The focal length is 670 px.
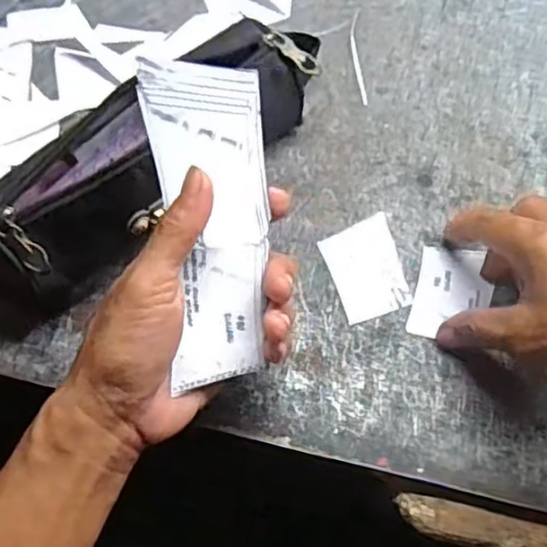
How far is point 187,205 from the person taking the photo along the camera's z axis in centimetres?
30.9

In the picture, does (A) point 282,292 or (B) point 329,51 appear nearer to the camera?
(A) point 282,292

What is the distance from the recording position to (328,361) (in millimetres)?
386

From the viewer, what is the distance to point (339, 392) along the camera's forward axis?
37.6 centimetres

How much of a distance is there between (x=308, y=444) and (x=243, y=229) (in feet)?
0.402

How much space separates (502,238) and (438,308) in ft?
0.208

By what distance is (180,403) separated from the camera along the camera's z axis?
1.071 ft

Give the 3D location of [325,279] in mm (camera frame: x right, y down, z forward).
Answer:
(31, 6, 414)

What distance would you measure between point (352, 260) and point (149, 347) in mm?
167

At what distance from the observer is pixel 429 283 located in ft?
1.356

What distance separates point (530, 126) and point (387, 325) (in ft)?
0.606

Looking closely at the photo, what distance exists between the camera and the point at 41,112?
469 mm

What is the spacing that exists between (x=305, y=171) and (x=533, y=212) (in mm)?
146

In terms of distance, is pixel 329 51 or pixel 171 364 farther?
pixel 329 51

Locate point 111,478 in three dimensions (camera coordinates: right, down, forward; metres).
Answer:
(-0.079, 0.100, 0.311)

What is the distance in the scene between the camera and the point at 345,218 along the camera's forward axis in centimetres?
43.7

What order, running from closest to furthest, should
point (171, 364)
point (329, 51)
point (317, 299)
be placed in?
1. point (171, 364)
2. point (317, 299)
3. point (329, 51)

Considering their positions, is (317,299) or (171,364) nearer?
(171,364)

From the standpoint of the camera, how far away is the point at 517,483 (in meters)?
0.351

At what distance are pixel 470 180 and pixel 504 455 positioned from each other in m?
0.184

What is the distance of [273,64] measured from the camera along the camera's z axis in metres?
0.419

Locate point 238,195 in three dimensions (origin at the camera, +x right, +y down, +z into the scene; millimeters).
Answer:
(-18, -37, 337)

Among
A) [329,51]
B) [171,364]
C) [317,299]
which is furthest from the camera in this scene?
[329,51]
